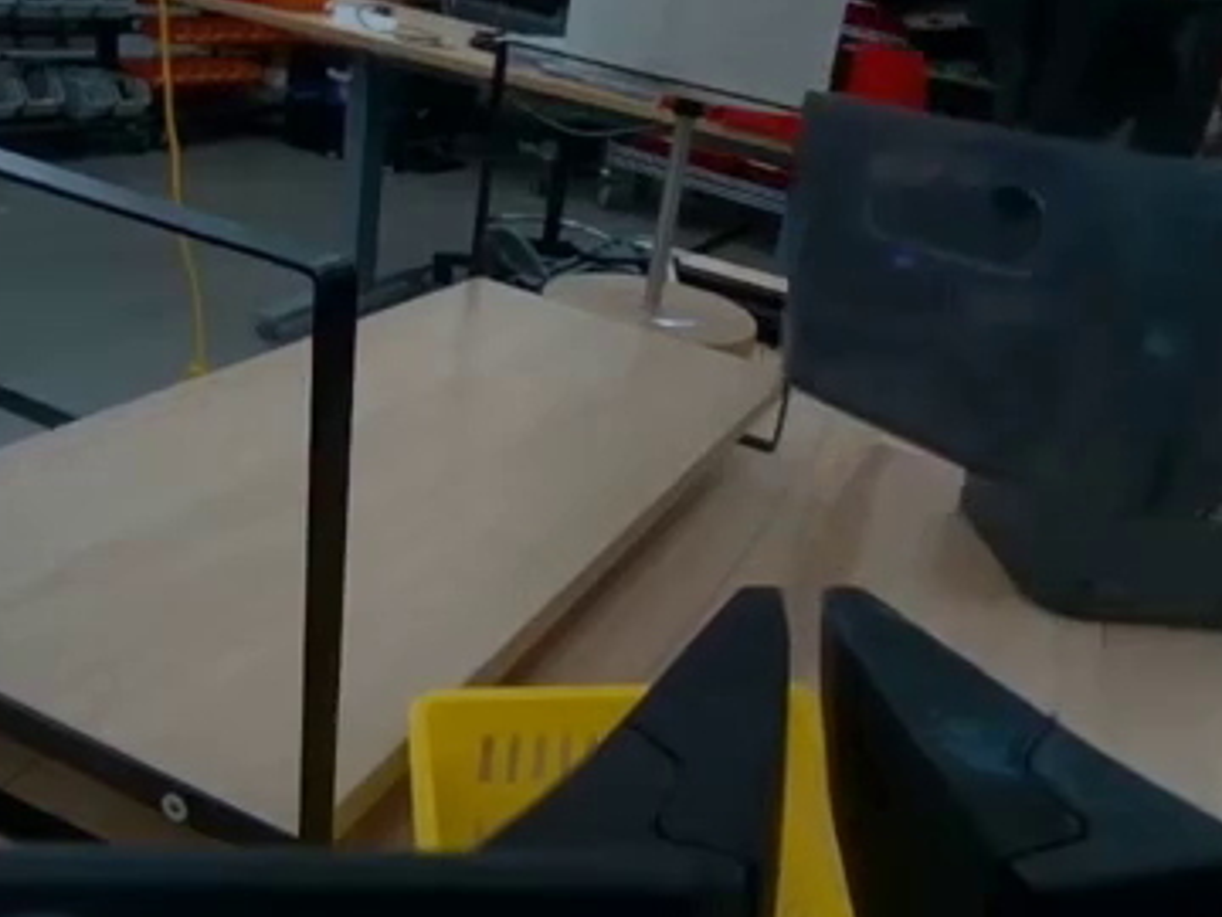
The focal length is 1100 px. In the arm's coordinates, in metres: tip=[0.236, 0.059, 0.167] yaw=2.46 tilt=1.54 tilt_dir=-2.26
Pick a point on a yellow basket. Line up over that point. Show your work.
Yellow basket: at (507, 738)
Spot straight below the gripper: below the picture
Gap right in the picture ~ -0.041 m
Gap up in the picture ~ 0.150 m
Picture right, in the arm's axes = (cos(yaw), sin(yaw)) = (cos(2.46), sin(2.46)) = (-0.777, 0.630)
Picture up, in the arm's axes = (-sin(yaw), cos(yaw)) = (-0.630, -0.777)
Move = gap right * picture right + gap up * picture up = -0.041 * (-0.777, 0.630) + 0.150 * (-0.630, -0.777) = (-0.063, -0.142) m
Target = tip + move = (0.236, 0.059) + (-0.063, -0.142) = (0.173, -0.083) m
Length of the move = sqrt((-0.063)**2 + (-0.142)**2) = 0.155 m
Lined up to begin with (within 0.02 m)? 0.155 >= 0.02, so no
